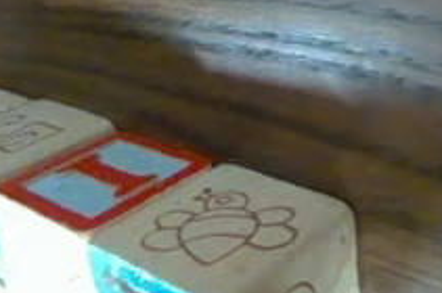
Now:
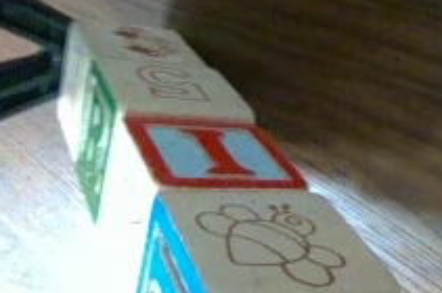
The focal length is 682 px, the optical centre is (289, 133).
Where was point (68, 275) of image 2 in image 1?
out of view
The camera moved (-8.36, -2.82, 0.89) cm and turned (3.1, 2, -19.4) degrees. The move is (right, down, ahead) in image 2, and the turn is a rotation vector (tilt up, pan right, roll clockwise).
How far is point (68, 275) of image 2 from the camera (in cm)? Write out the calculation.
In image 1: out of view, so can't triangulate
Depth: about 26.1 cm
